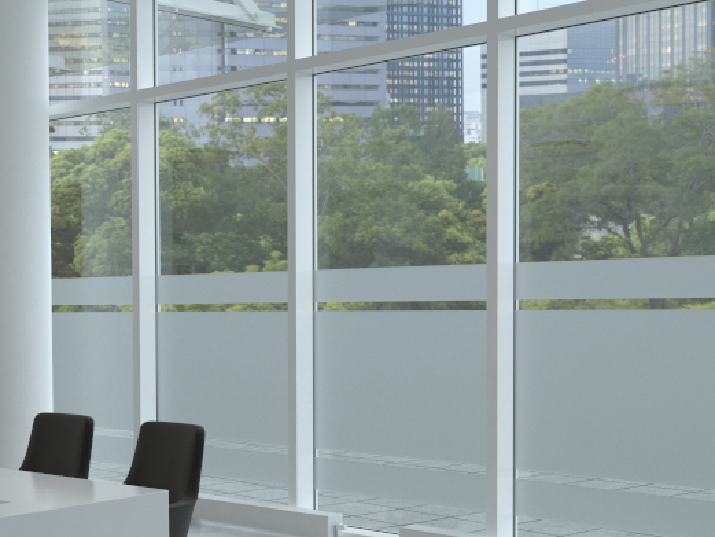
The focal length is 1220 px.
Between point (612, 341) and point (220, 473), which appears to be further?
point (220, 473)

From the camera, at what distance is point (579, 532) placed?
6.98 metres

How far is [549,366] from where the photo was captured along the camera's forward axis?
23.4 feet

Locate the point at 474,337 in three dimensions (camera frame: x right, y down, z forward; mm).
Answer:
(704, 421, 7478)

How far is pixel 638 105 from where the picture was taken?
683 cm

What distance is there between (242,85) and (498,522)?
3603 millimetres

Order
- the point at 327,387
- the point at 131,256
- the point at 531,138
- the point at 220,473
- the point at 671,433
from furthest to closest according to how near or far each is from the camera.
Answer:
the point at 131,256 → the point at 220,473 → the point at 327,387 → the point at 531,138 → the point at 671,433

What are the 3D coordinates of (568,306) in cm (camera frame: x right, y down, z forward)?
(120, 22, 707)

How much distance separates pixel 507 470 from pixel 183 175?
347 centimetres

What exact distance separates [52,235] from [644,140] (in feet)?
17.2

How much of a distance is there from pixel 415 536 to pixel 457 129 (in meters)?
2.48

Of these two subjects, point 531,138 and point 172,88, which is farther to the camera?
point 172,88

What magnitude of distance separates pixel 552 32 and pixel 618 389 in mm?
2069

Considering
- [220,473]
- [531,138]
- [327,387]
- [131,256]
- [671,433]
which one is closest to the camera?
[671,433]

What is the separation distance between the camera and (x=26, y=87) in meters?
9.29

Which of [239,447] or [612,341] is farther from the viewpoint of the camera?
[239,447]

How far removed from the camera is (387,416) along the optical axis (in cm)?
788

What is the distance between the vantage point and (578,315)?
703cm

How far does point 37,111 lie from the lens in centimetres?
936

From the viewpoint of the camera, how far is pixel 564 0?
281 inches

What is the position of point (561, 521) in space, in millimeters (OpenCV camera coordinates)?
(1174, 1456, 7049)

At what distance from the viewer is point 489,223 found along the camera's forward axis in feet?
23.7

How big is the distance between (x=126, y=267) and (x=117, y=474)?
1.66 m
